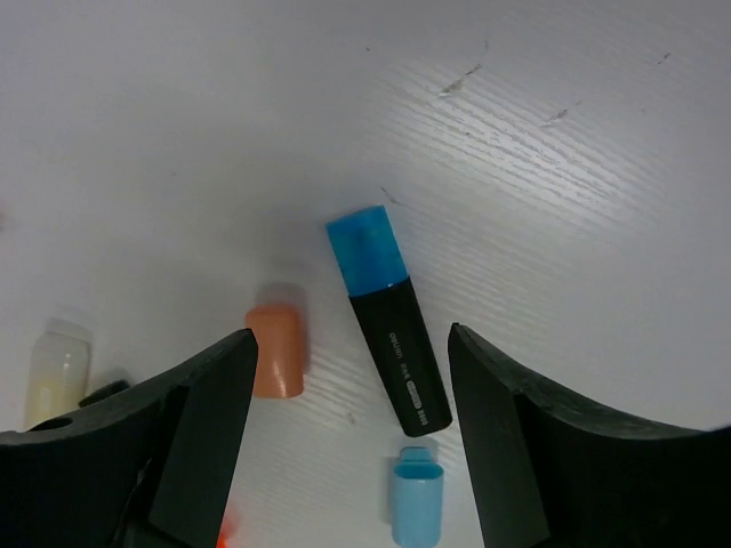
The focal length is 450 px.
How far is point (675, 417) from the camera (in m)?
0.21
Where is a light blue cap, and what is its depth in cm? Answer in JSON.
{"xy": [412, 497], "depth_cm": 20.8}
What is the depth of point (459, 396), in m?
0.13
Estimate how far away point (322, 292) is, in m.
0.20
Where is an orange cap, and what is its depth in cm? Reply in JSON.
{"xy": [276, 351], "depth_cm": 19.2}
